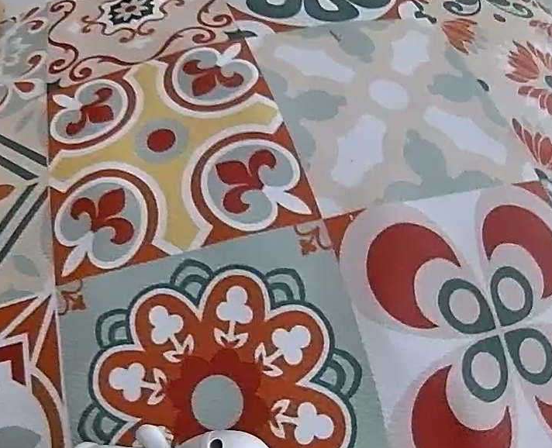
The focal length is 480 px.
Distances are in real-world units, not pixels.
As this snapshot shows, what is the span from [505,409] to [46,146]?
193mm

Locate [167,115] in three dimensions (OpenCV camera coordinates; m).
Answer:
(-0.041, -0.044, 0.184)

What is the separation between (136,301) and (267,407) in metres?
0.05

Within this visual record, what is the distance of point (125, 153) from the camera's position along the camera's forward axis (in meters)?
0.17

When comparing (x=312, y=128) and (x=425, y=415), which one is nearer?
(x=425, y=415)

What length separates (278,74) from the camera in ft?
0.64

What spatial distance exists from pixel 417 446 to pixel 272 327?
5.6 cm

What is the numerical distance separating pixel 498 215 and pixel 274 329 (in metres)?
0.09

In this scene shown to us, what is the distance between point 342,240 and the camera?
0.507 ft

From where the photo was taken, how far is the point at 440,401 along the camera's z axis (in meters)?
0.13

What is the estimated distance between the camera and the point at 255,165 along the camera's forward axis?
0.557ft

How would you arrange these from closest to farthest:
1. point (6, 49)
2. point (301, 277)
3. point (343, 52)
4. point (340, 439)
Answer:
1. point (340, 439)
2. point (301, 277)
3. point (343, 52)
4. point (6, 49)

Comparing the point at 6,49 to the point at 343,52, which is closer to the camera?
the point at 343,52

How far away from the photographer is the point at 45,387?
0.428 feet

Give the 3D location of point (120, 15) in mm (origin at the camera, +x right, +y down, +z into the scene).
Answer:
(-73, -113, 225)

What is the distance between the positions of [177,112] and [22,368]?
113 millimetres

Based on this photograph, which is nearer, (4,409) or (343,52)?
(4,409)

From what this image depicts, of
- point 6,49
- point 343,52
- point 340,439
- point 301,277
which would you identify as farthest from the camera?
point 6,49

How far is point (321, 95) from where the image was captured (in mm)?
187

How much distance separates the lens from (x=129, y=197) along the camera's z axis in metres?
0.17

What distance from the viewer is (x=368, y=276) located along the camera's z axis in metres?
0.15

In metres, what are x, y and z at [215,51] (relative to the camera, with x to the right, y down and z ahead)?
(-0.023, -0.078, 0.203)

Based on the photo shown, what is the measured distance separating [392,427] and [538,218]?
0.10 meters
